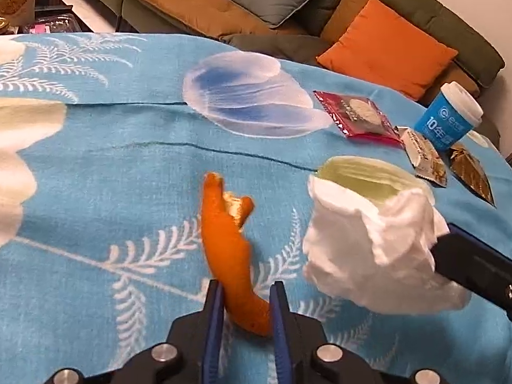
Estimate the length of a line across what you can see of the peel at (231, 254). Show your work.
Physical size ≈ 1.9 cm
Edge pixels: (206, 259), (251, 252)
Size in pixels = sqrt((251 - 206)^2 + (259 - 252)^2) = 46 px
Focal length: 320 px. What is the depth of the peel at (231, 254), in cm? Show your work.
Distance = focal length * physical size / size in pixels = 320 * 1.9 / 46 = 13.2 cm
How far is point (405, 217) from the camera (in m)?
0.099
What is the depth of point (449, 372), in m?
0.157
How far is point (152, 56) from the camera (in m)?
0.215
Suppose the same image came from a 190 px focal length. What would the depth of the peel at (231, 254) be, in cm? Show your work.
Distance = focal length * physical size / size in pixels = 190 * 1.9 / 46 = 7.8 cm
